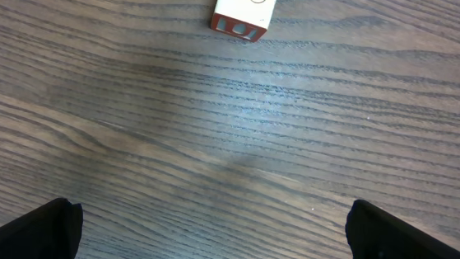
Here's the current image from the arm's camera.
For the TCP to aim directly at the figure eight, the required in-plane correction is 2 cm right and 7 cm up.
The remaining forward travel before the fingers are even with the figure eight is 8 cm.
